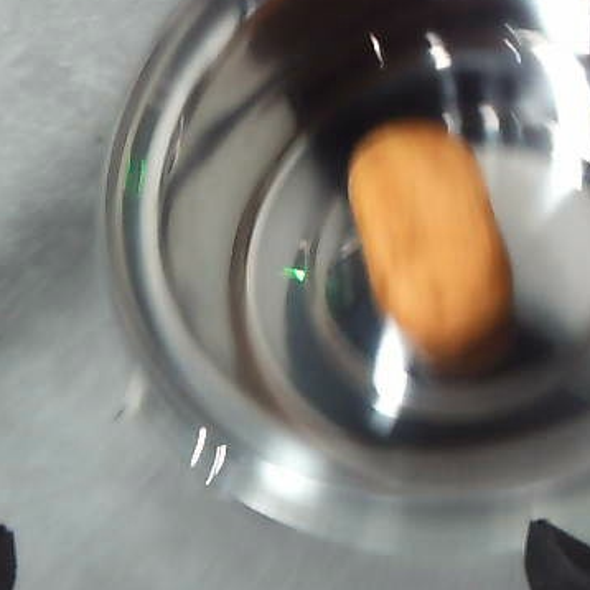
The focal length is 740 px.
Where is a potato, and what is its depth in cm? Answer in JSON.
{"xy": [432, 248], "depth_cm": 26.6}
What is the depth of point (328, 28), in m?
0.302
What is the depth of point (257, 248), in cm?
33.6
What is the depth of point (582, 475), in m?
0.196
